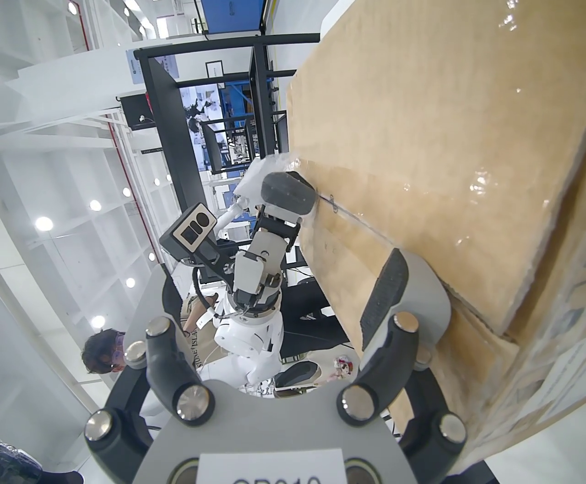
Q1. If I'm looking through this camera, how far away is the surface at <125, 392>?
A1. about 7.0 cm

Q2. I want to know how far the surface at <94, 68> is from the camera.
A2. about 278.6 cm

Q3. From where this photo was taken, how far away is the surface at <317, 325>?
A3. about 94.6 cm

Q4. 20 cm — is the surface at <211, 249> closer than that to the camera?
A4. no

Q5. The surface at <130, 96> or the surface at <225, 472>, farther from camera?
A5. the surface at <130, 96>

